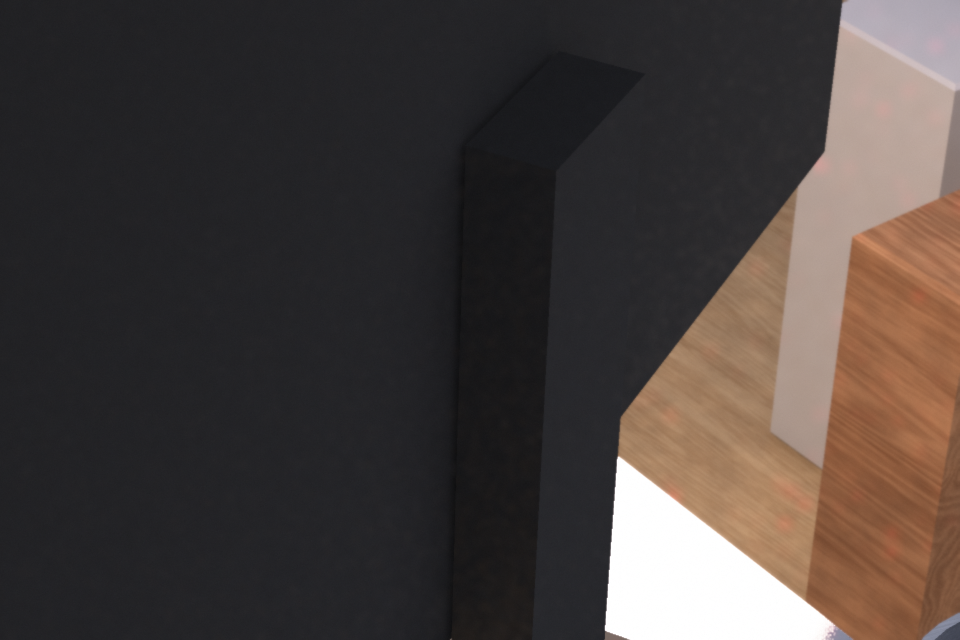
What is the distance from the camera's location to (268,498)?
0.62 m

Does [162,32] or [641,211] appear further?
[641,211]

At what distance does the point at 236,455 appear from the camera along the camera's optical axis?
1.951ft

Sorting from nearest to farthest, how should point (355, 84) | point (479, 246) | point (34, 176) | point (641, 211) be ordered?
1. point (34, 176)
2. point (355, 84)
3. point (479, 246)
4. point (641, 211)

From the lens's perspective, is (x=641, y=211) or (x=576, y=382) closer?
(x=576, y=382)

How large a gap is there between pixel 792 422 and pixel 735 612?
1.63m

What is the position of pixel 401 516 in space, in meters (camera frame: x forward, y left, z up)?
(0.698, 0.021, -0.052)

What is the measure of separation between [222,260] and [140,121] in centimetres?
5.6

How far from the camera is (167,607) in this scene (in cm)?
58.4

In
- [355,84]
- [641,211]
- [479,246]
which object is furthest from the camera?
[641,211]

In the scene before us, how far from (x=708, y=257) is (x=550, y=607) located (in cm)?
18.1

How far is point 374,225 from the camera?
0.63 meters

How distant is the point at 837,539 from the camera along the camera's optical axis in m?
2.08

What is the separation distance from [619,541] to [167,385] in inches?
17.50

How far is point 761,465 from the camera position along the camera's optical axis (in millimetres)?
2557

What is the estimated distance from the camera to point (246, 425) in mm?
595

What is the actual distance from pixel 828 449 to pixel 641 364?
4.020 feet

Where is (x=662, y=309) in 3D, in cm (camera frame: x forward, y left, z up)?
(85.7, -5.9, 0.3)

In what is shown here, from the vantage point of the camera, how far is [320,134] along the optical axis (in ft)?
1.93

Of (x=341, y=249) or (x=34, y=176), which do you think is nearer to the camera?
(x=34, y=176)

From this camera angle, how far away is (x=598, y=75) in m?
0.69

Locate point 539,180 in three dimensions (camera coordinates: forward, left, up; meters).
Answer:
(0.657, -0.015, 0.035)

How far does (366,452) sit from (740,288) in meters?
2.16
